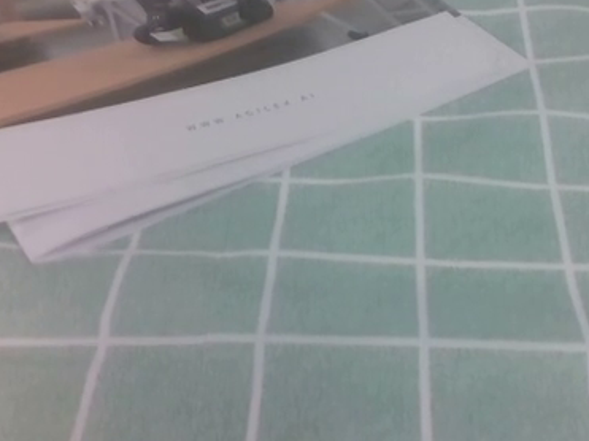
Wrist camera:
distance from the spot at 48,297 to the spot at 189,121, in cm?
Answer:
9.1 centimetres
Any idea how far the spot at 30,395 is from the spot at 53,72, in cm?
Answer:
15.5 centimetres
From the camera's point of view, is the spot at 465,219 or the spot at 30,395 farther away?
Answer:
The spot at 465,219
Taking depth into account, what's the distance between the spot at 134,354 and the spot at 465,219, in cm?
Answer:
11.7 centimetres
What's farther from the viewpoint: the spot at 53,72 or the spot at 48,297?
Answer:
The spot at 53,72
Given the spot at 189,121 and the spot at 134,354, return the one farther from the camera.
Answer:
The spot at 189,121
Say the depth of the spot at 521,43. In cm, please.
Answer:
39.7 centimetres
